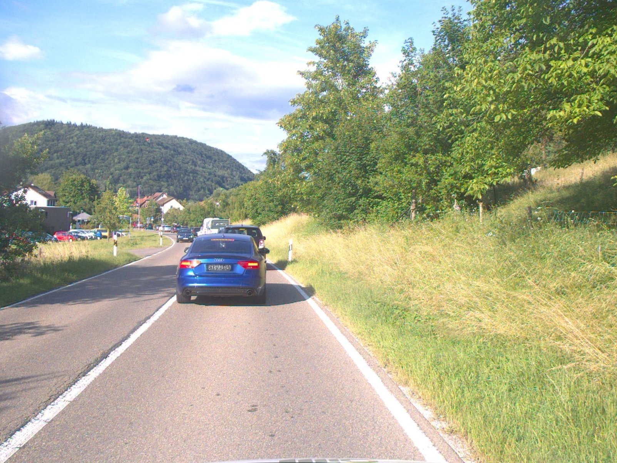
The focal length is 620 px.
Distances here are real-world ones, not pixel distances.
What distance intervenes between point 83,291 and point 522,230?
1031 centimetres

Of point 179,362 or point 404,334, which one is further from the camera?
point 404,334

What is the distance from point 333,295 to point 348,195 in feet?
73.9

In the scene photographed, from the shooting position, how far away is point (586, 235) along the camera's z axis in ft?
39.5

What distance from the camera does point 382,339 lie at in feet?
26.9

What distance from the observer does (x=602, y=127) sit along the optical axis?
13.9 m

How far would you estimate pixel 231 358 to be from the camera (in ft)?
24.4

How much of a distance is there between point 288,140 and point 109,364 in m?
34.5

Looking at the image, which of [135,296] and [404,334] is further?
[135,296]

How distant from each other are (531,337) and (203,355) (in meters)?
3.81

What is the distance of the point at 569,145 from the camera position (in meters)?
14.1

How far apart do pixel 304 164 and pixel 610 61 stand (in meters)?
32.0

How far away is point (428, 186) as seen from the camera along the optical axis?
23.9m

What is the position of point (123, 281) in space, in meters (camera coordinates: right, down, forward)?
(-5.13, 1.33, 17.21)

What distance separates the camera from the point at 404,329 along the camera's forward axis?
9402mm

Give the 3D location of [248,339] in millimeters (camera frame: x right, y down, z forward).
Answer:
(-842, 1428, 8643)

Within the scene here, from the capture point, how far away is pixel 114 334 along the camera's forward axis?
8988 mm

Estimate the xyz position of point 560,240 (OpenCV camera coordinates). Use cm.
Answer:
(503, 17, 1255)

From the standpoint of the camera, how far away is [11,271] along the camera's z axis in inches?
678

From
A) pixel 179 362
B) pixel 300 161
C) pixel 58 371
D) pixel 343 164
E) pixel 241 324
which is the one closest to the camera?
pixel 58 371

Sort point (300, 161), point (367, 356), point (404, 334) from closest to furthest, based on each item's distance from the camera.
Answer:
1. point (367, 356)
2. point (404, 334)
3. point (300, 161)

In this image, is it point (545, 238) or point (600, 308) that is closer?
point (600, 308)

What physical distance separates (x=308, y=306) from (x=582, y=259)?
5.12 meters
